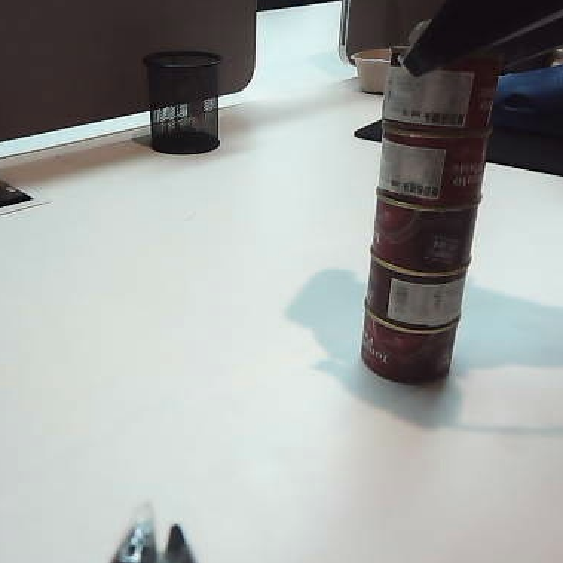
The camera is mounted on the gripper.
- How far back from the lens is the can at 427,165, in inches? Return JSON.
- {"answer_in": 12.9}
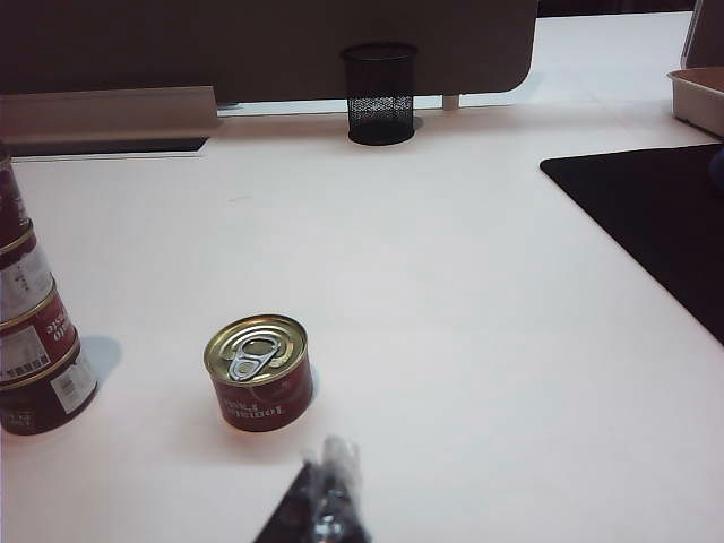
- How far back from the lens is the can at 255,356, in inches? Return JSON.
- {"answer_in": 10.6}
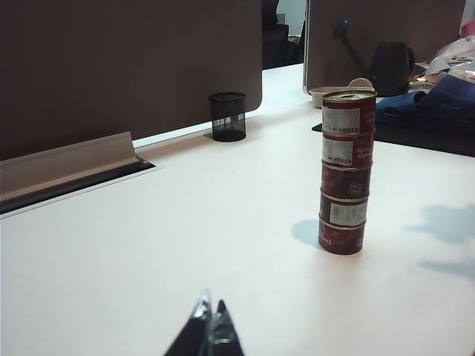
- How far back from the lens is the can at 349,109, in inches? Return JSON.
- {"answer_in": 12.7}
